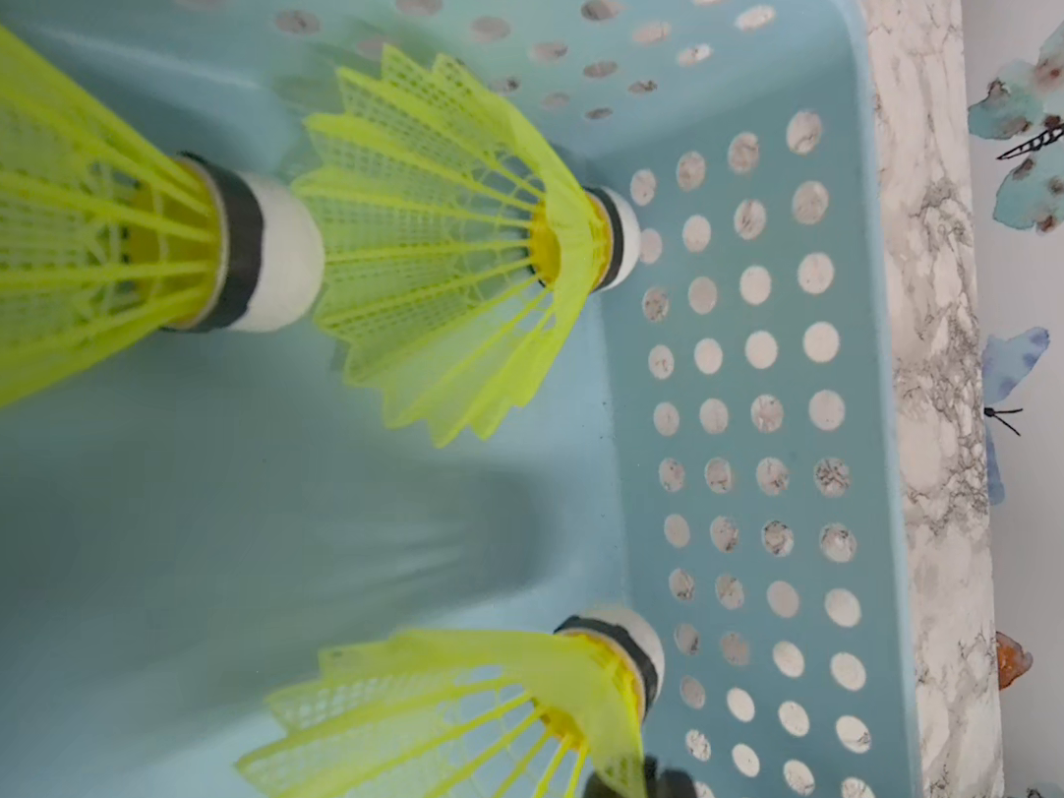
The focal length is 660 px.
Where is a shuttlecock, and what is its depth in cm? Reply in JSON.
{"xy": [475, 249], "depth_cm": 15.3}
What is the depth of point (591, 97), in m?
0.154
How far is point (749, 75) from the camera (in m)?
0.151
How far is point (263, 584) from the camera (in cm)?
12.8
